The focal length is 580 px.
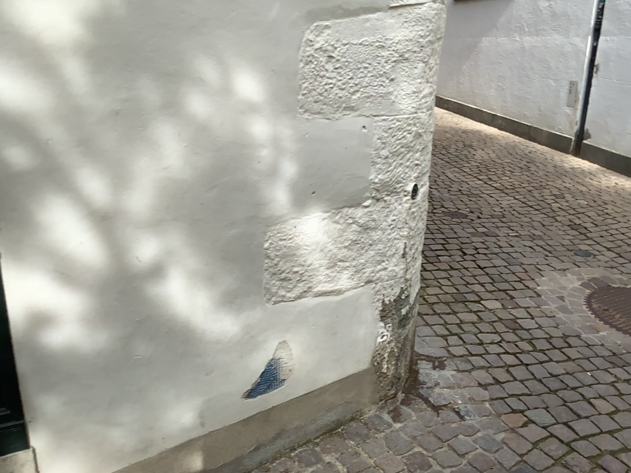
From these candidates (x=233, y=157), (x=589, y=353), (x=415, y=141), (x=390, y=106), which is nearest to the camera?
(x=233, y=157)

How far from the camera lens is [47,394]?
59.2 inches

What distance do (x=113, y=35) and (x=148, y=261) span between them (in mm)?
577

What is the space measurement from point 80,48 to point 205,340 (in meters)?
0.87

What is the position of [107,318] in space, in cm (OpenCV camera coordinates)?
(-55, 22, 154)

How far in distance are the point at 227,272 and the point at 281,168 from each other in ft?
1.14

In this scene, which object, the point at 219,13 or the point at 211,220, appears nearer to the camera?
the point at 219,13

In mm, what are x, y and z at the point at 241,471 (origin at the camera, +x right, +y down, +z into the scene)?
(-249, 784, 1933)

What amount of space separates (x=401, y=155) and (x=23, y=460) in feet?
4.72

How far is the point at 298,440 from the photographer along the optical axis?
2070mm

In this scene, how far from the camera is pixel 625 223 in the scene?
4638mm

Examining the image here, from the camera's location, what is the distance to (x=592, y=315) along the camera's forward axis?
3.14 m

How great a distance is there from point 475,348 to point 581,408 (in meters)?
0.54

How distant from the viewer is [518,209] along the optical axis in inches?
190

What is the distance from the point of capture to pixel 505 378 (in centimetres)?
252

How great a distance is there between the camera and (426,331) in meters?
2.87

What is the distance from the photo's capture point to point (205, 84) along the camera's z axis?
4.96 ft

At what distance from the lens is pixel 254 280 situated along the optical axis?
179 centimetres

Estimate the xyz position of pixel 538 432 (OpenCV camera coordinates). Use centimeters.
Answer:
(84, 74, 218)

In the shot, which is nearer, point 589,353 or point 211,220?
point 211,220

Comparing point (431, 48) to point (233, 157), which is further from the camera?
point (431, 48)

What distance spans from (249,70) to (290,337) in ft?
2.86

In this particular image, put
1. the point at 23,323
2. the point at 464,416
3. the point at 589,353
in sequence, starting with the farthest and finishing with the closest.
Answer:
the point at 589,353 > the point at 464,416 > the point at 23,323
